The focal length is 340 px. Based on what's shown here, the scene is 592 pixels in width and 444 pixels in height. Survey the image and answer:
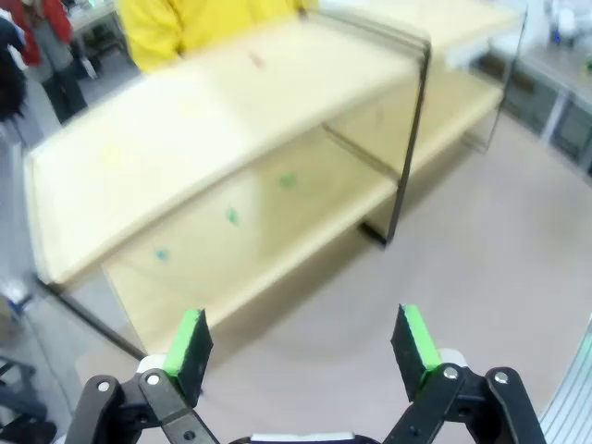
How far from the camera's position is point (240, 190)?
47.3cm

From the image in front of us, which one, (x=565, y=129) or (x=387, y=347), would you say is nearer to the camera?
(x=387, y=347)

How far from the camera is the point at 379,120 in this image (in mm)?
544

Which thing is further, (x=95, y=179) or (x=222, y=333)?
(x=222, y=333)

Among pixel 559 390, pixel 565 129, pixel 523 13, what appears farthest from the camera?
pixel 565 129

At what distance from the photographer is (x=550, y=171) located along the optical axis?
68.0 cm

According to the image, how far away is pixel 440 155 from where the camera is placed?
2.360ft

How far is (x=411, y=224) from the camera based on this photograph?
2.024 ft

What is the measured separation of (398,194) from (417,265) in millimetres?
156

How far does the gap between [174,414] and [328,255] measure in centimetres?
52.0

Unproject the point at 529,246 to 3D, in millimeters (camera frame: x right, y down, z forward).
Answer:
(471, 39, 565)

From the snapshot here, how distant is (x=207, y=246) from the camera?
419 millimetres

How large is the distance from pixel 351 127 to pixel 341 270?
9.58 inches

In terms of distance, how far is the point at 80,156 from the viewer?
26.1 centimetres

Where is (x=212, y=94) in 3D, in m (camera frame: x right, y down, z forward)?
(-0.079, -0.124, 0.292)

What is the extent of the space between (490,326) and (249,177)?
0.464 meters

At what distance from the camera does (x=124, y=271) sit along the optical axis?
401mm

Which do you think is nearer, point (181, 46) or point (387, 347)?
point (387, 347)

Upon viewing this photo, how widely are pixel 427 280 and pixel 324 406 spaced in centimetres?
27.3

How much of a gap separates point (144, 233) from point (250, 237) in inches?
8.30

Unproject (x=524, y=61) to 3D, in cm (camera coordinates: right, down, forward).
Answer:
(113.7, -82.8, 125.8)

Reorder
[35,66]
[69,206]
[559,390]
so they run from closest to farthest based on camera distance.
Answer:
[69,206] → [559,390] → [35,66]

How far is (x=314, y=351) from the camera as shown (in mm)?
490
